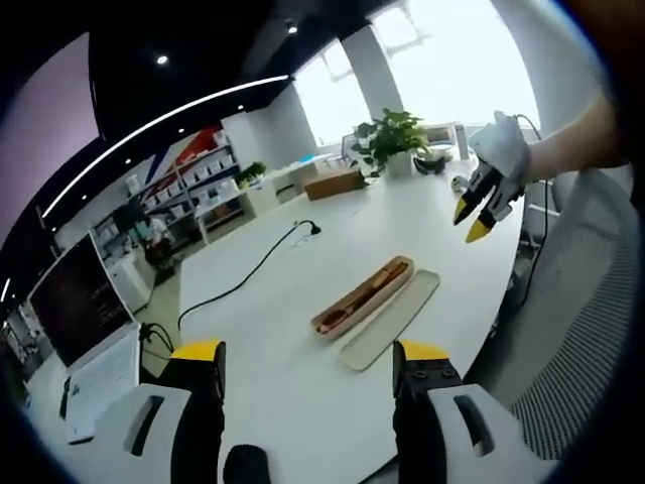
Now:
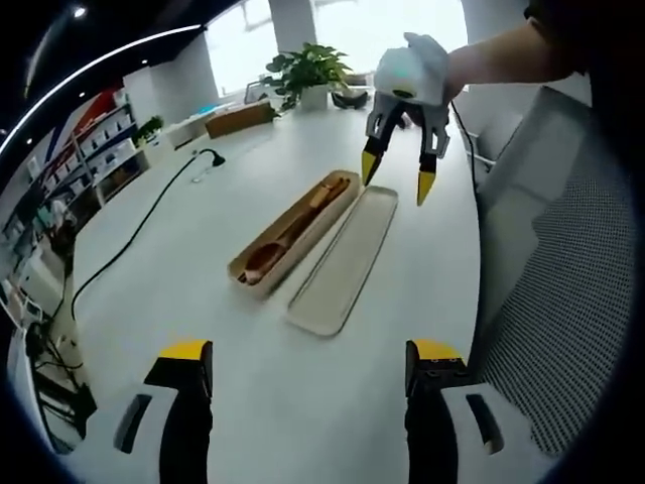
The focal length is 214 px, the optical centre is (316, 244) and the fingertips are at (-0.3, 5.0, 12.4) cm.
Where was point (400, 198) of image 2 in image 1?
[442, 280]
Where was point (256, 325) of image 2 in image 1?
[321, 362]
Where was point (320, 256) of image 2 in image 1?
[370, 321]
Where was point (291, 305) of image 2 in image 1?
[343, 349]
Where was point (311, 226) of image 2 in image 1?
[372, 299]
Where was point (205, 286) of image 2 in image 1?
[293, 331]
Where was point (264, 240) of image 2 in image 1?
[337, 307]
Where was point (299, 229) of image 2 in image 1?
[362, 301]
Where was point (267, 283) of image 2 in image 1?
[332, 335]
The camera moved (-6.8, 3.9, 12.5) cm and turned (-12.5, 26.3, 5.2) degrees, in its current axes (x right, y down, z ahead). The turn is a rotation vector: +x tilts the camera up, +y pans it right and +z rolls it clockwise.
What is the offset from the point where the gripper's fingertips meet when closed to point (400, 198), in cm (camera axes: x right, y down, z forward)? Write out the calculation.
In image 1: (442, 280)
Lens distortion: too large to triangulate
Depth by eye ≈ 30.3 cm
Right of the camera ≈ 12.9 cm
Down from the camera ≈ -7.1 cm
Offset = (right, down, depth) − fingertips = (12.9, -7.1, 30.3) − (-0.3, 5.0, 12.4) = (13.2, -12.1, 17.9) cm
Between the fingers? no
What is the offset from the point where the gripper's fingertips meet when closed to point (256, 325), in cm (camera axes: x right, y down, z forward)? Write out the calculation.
In image 1: (321, 362)
Lens distortion: too large to triangulate
Depth by eye ≈ 19.0 cm
Right of the camera ≈ -5.8 cm
Down from the camera ≈ 7.7 cm
Offset = (right, down, depth) − fingertips = (-5.8, 7.7, 19.0) − (-0.3, 5.0, 12.4) = (-5.5, 2.7, 6.6) cm
Between the fingers? no
